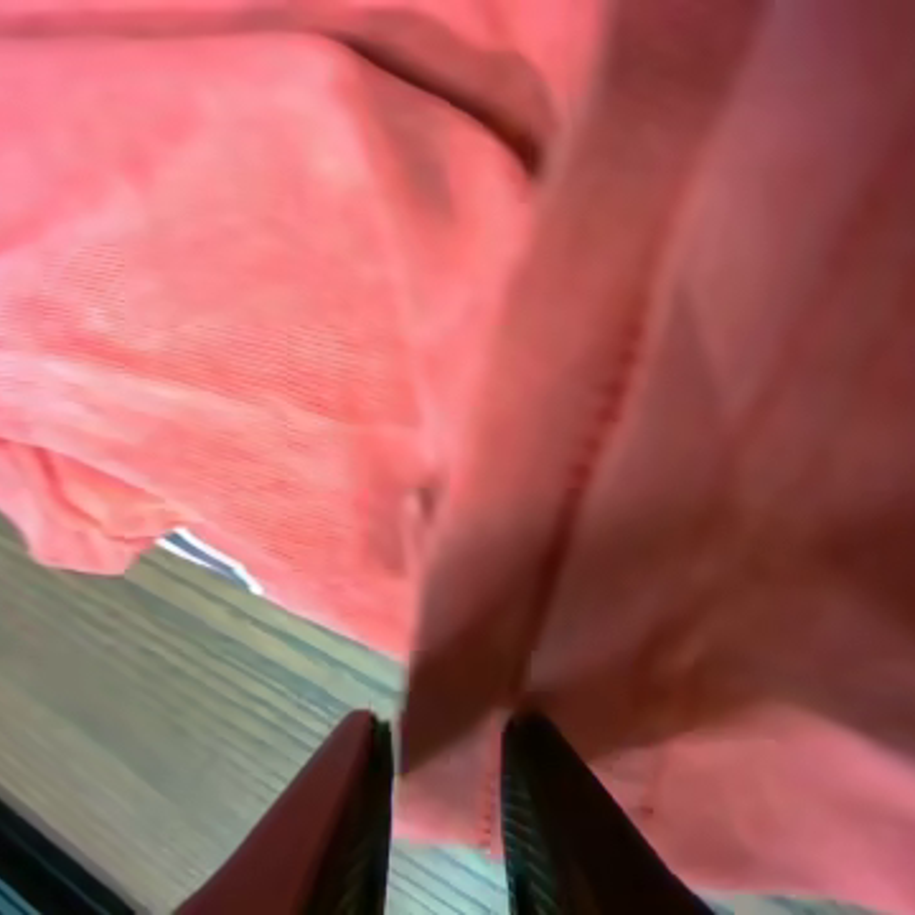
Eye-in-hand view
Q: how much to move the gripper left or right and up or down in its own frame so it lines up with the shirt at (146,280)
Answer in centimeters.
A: 4 left, then 5 up
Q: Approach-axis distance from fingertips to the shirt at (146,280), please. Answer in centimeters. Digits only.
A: 4
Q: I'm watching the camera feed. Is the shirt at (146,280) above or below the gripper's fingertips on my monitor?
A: above
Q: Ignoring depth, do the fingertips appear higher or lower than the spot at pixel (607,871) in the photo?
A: higher
